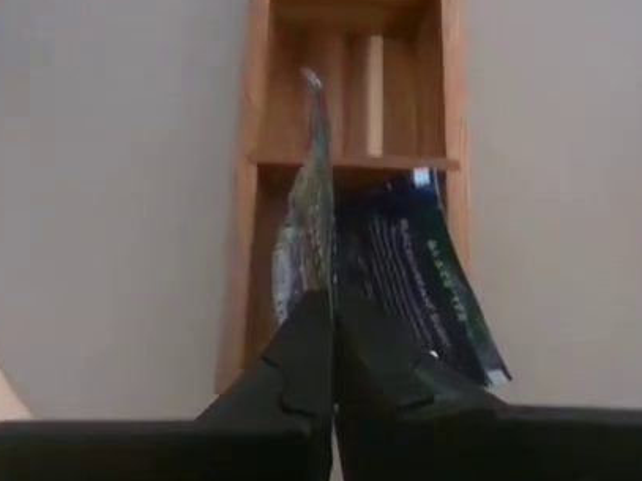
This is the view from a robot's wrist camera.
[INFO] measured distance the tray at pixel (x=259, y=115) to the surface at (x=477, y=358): 10 centimeters
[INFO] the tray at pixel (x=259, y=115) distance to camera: 18 centimeters
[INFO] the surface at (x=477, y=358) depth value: 14 centimeters
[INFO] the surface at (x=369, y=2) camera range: 21 centimeters
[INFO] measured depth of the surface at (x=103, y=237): 21 centimeters
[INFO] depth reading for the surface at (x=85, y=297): 20 centimeters
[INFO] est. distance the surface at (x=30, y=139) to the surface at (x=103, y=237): 6 centimeters
